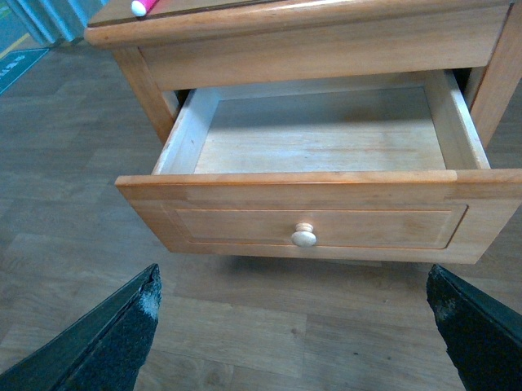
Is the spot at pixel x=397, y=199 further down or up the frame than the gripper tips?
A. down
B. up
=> B. up
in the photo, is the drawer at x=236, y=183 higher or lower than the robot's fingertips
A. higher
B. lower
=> A. higher
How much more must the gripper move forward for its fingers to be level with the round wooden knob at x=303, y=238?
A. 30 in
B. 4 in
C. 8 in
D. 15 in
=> C. 8 in
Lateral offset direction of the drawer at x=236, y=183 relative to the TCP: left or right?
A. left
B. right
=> A. left
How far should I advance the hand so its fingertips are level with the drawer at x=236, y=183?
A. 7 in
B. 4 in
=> A. 7 in
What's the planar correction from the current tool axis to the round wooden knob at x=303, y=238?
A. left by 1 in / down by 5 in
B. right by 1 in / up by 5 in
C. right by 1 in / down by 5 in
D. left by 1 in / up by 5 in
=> C. right by 1 in / down by 5 in
